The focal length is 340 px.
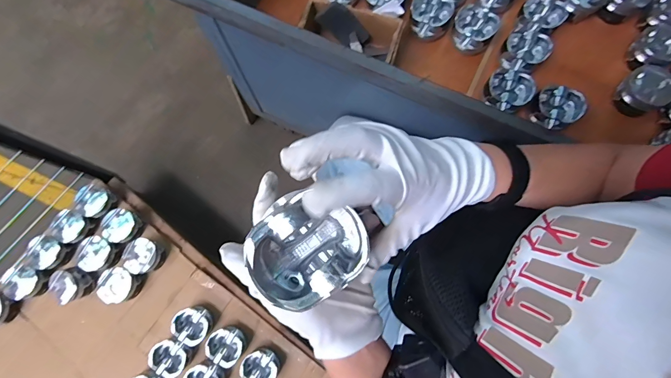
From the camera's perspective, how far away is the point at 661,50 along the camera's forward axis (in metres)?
0.662

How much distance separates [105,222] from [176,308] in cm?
29.2

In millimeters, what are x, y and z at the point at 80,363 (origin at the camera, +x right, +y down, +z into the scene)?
(-658, 448, 887)

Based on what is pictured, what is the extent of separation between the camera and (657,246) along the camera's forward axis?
205 mm

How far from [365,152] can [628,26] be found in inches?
32.65

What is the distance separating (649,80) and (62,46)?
178.0cm

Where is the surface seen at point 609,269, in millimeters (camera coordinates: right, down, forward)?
(172, 50, 216)

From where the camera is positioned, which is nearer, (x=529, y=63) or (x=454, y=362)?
(x=454, y=362)

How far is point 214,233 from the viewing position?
43.93 inches

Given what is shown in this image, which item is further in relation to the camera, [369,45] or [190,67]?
[190,67]

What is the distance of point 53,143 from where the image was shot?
111.6 centimetres

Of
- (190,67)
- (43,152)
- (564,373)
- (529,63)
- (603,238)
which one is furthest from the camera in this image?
(190,67)

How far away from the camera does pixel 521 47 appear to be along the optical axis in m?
0.697

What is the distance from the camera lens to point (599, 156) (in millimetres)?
348

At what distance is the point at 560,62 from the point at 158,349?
109.5 centimetres

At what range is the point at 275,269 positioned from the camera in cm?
26.3

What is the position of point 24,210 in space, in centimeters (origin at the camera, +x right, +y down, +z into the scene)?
(-104.5, 7.1, 115.7)

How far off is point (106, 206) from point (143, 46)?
0.658 m

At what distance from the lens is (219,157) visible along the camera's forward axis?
116.7 cm

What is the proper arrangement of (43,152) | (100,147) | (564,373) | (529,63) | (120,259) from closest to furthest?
1. (564,373)
2. (529,63)
3. (43,152)
4. (120,259)
5. (100,147)

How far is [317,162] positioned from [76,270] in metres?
0.942

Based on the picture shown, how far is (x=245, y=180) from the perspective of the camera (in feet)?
3.905
